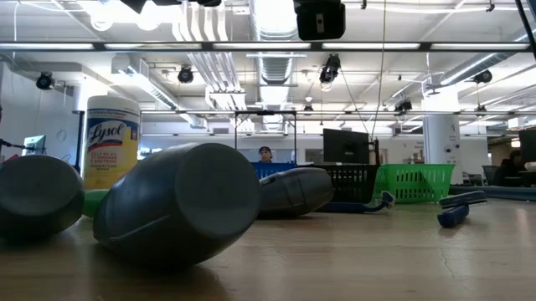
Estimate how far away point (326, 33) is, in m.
0.360
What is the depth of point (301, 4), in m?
0.339
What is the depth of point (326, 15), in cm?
36.1
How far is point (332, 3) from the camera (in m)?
0.326
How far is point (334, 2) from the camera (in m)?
0.323
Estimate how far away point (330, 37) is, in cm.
36.0
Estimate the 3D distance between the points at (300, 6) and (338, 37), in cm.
6.3
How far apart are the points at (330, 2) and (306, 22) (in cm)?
5.5
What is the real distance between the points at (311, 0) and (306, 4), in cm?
0.8
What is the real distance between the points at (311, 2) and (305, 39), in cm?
5.1
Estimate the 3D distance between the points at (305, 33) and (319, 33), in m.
0.027
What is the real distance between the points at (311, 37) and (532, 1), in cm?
33.0
